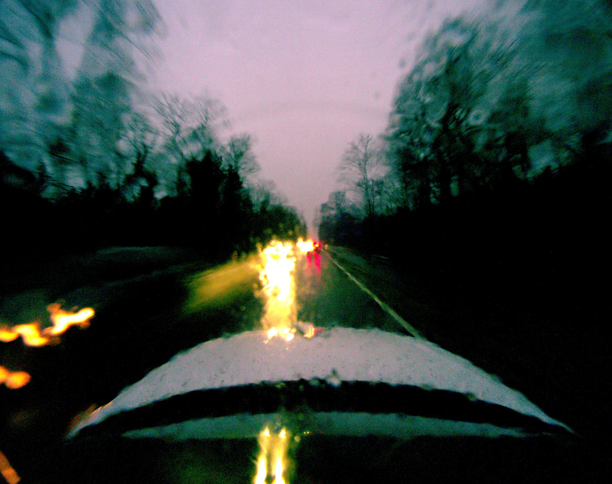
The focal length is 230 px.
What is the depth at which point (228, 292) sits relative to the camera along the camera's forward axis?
7.33 meters

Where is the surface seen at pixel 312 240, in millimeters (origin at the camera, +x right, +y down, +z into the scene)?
(334, 32, 28838)

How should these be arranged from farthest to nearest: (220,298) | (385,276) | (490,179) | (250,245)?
(250,245) → (490,179) → (385,276) → (220,298)

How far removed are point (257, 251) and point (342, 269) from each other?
1193 inches

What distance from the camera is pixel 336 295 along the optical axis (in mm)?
6444

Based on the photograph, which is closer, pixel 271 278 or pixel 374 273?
pixel 271 278

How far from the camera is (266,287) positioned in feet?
26.0

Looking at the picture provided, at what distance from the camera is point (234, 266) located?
17103 mm

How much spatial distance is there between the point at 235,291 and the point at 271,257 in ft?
57.2

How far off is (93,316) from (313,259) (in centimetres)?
2569

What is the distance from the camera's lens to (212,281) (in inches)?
263

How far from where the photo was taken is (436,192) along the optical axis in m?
16.4

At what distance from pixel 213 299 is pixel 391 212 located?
71.3 feet

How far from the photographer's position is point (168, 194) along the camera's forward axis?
23085 millimetres

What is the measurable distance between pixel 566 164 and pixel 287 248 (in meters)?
20.7

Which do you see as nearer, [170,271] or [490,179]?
[170,271]

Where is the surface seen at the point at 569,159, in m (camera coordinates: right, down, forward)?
(9.78, -3.03, 8.63)

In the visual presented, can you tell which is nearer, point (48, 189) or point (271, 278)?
point (271, 278)

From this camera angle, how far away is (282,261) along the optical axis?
24.9 m

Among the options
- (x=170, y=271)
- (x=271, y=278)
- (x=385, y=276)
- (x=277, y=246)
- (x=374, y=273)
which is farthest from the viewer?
(x=277, y=246)

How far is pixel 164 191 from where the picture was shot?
2364 cm

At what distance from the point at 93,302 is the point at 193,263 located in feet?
7.89

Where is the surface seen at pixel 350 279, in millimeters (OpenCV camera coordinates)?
(1764, 1671, 10065)
